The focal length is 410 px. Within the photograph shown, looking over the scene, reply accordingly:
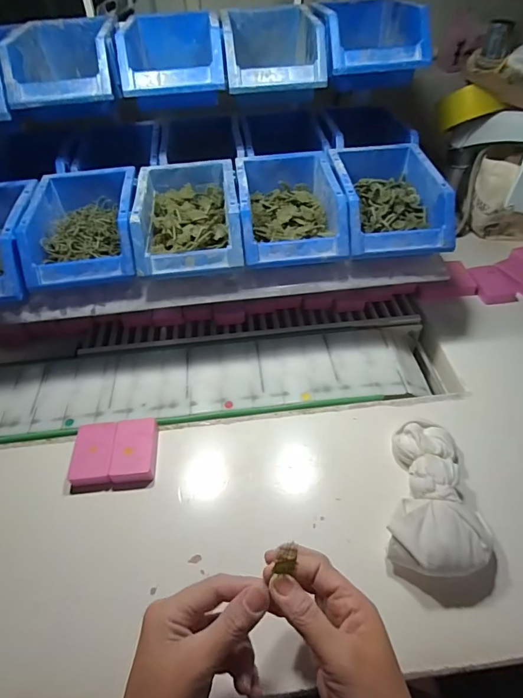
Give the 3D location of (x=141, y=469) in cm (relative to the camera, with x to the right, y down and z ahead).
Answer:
(-12.9, 13.0, 43.6)

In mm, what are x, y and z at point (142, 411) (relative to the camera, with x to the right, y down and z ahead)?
(-145, 76, 496)

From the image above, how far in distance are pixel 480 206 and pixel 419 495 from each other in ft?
1.761

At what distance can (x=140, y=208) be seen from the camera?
1.543 ft

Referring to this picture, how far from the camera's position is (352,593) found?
27.6cm

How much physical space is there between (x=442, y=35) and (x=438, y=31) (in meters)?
0.011

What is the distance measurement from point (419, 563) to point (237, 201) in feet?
1.343

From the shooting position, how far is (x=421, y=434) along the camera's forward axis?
0.438m

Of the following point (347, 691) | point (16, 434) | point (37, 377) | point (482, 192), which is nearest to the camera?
point (347, 691)

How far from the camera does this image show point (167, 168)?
21.19 inches

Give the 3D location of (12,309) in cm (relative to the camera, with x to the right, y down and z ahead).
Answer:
(-29.1, -4.7, 47.4)

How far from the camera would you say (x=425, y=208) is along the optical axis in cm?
51.5

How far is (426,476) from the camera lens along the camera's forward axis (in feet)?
1.299

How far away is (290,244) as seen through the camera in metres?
0.476

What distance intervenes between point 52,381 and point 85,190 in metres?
0.262

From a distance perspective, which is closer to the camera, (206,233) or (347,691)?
(347,691)

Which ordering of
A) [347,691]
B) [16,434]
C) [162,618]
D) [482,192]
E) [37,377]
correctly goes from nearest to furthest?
[347,691] < [162,618] < [16,434] < [37,377] < [482,192]

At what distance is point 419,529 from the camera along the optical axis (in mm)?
360

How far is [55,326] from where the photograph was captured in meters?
0.572

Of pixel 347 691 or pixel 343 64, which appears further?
pixel 343 64

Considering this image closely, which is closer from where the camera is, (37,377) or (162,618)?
(162,618)

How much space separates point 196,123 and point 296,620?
745mm

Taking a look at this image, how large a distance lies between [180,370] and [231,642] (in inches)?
13.19
